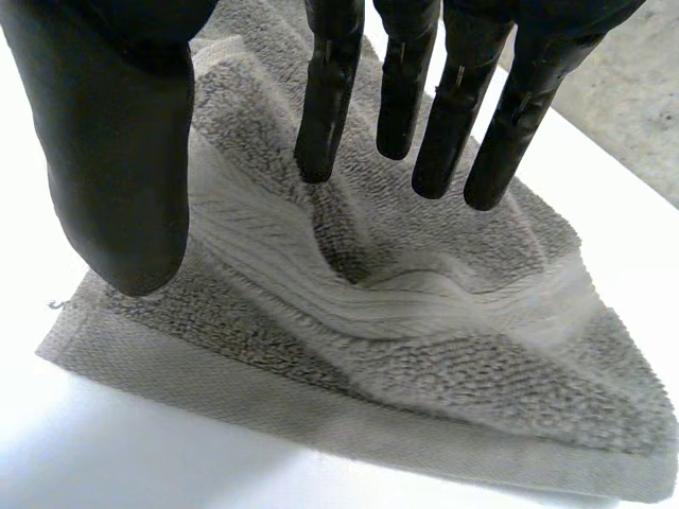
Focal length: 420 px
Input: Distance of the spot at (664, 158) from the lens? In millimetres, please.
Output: 572 mm.
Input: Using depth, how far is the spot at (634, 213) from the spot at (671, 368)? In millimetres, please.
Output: 218 mm.
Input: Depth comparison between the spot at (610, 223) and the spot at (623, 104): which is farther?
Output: The spot at (623, 104).
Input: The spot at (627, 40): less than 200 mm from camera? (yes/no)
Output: No.
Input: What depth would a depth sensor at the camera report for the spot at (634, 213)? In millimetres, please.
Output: 528 mm.
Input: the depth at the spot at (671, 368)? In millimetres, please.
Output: 394 mm.
